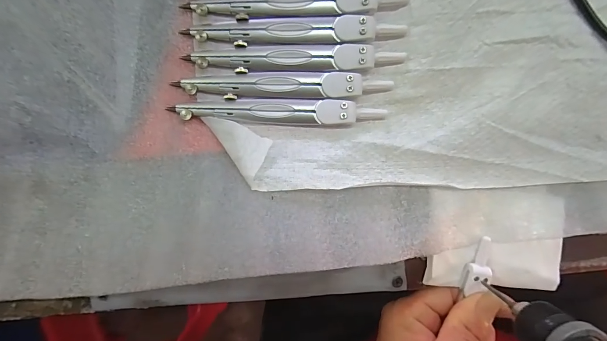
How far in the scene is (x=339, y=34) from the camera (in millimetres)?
187

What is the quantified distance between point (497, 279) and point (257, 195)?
167 millimetres

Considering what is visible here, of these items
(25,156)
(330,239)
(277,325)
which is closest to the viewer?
(330,239)

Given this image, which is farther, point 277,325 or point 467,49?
point 277,325

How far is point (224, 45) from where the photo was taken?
0.190 metres

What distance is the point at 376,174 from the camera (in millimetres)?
191

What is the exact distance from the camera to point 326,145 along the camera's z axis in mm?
193

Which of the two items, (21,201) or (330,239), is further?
(21,201)

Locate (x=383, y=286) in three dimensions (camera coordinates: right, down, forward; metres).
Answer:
(0.052, 0.076, 0.208)

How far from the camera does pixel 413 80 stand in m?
0.192

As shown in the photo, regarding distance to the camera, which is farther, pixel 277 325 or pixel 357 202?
pixel 277 325

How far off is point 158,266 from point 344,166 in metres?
0.116

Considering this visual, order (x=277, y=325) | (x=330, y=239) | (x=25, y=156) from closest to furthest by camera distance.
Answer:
(x=330, y=239) → (x=25, y=156) → (x=277, y=325)

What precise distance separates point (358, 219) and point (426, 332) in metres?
0.087

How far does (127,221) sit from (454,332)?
0.675 feet

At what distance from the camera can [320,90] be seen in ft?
0.624

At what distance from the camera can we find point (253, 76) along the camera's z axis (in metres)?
0.192

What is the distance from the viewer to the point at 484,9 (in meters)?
0.190

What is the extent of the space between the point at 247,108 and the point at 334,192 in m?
0.073

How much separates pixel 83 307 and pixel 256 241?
145 mm

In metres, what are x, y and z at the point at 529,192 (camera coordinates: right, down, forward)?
(0.145, 0.014, 0.205)

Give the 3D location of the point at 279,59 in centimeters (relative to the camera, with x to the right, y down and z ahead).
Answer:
(-1.4, -6.6, 19.0)

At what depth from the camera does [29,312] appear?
0.706ft
